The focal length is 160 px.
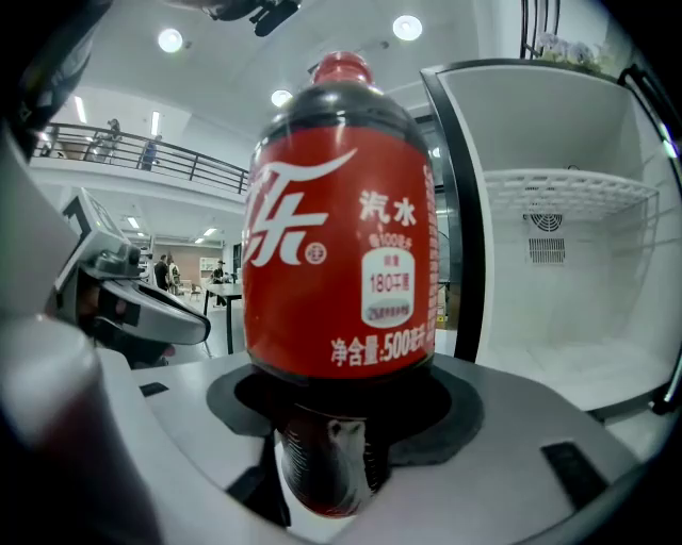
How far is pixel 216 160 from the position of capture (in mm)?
2845

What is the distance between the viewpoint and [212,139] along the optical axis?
2647mm

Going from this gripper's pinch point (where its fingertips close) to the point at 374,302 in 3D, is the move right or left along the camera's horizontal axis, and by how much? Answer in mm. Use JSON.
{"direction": "right", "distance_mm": 19}

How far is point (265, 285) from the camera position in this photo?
2.37 inches

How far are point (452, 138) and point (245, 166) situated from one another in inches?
196.00

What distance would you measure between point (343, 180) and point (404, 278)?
4.4cm

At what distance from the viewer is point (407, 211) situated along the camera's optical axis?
61mm

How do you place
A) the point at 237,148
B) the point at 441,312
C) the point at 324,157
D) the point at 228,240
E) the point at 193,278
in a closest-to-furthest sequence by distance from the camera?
1. the point at 324,157
2. the point at 441,312
3. the point at 237,148
4. the point at 193,278
5. the point at 228,240

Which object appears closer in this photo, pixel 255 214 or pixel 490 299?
pixel 255 214

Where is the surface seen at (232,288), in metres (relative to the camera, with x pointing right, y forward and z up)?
(-1.240, 1.631, -0.242)

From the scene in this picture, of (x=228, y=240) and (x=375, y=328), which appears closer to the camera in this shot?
(x=375, y=328)

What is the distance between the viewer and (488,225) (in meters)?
0.11

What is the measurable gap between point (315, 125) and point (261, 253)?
58 millimetres

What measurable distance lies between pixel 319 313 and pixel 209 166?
15.406ft

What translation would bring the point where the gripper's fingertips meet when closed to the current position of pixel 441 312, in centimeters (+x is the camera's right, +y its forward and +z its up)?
(133.0, 178.3, -53.6)

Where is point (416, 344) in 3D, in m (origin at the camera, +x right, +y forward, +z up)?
(0.033, 0.064, -0.034)

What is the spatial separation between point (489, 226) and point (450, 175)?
0.242ft

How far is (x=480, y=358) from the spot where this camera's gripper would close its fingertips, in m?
0.14

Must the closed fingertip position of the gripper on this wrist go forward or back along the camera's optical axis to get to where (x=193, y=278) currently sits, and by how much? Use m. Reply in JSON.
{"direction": "forward", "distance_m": 3.804}

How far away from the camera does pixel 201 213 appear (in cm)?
303.1

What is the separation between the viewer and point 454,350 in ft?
0.41

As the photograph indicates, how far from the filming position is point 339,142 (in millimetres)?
53

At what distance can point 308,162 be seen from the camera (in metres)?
0.06

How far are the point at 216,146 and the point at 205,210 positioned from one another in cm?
165.8

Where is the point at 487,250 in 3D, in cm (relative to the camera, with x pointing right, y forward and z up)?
(12.9, 11.3, 1.5)

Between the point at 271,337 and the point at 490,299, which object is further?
the point at 490,299

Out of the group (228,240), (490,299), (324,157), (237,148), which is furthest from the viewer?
(228,240)
